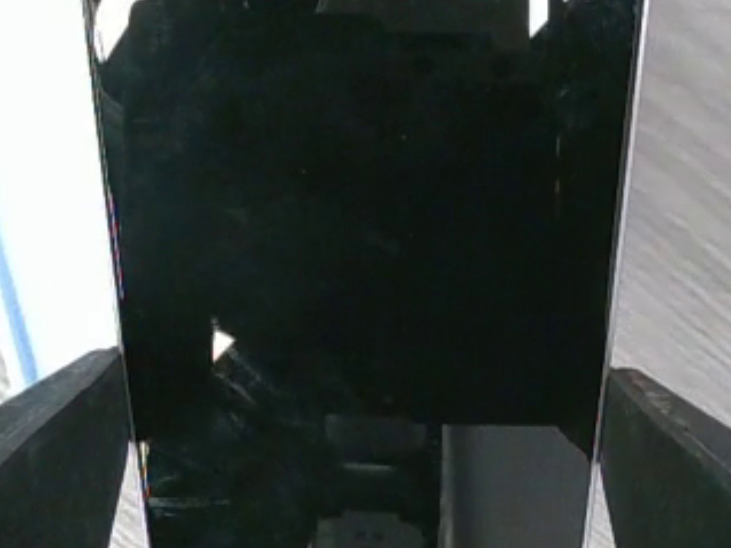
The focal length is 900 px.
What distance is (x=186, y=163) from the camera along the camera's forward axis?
0.411 feet

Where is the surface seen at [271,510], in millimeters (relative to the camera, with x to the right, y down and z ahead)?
(-15, 38, 146)

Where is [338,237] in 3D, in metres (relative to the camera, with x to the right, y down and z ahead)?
(-0.004, -0.005, 0.128)

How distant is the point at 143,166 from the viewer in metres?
0.13

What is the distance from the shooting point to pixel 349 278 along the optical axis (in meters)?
0.13

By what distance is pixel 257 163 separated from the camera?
0.12m

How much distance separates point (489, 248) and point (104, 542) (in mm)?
73

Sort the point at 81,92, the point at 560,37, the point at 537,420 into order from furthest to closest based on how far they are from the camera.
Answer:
1. the point at 81,92
2. the point at 537,420
3. the point at 560,37

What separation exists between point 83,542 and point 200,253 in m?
0.04

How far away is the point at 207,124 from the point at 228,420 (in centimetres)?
4.6

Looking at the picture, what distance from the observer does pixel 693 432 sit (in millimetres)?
109

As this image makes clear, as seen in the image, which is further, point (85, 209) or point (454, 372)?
point (85, 209)

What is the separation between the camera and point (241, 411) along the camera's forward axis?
13.9cm

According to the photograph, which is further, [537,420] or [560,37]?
[537,420]

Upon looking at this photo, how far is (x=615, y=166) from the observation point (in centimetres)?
12.2

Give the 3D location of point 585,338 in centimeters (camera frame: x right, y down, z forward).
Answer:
(3.3, 1.0, 13.2)

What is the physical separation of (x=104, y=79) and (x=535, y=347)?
2.83 inches

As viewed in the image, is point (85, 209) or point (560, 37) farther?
point (85, 209)

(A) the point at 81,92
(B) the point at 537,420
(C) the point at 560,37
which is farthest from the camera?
(A) the point at 81,92

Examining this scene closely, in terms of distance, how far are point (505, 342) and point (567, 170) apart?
0.089 ft

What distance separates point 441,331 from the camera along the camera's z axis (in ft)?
0.43

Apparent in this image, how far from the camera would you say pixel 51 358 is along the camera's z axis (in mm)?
246
